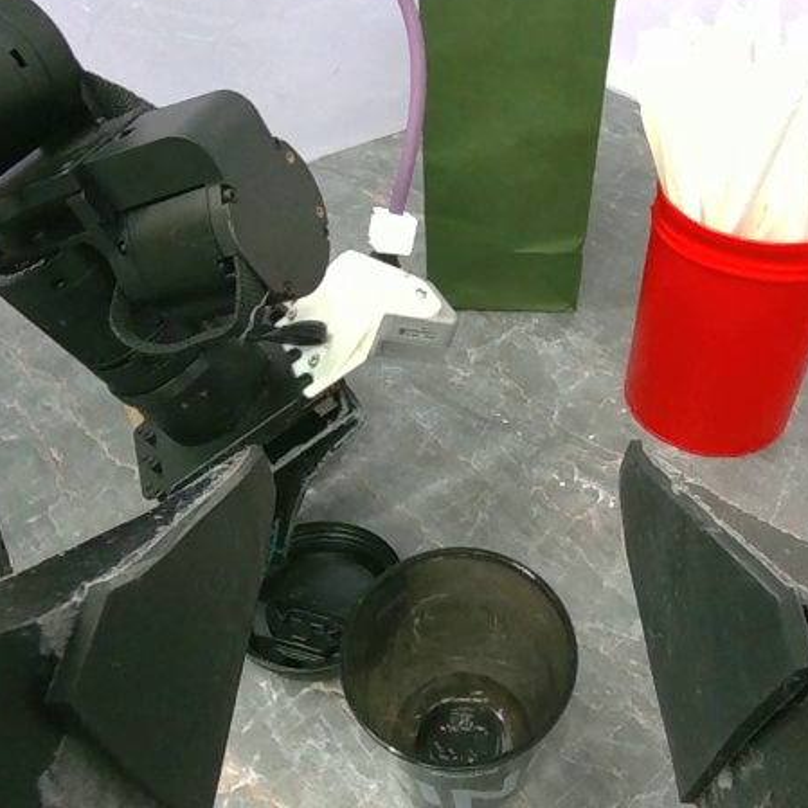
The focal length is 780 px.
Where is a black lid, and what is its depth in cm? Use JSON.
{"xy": [342, 556], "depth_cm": 42.6}
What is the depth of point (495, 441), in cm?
49.1
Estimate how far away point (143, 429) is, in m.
0.364
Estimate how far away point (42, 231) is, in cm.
25.9
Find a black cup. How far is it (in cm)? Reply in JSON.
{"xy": [459, 645], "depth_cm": 34.1}
